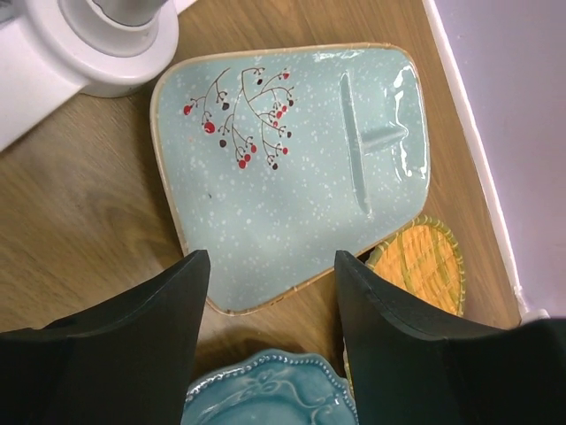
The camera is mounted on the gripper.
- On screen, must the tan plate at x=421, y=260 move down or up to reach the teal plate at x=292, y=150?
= up
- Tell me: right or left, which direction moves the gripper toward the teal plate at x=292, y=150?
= right
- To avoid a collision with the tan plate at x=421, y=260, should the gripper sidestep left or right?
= left
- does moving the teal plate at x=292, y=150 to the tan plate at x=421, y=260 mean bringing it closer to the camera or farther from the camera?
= farther
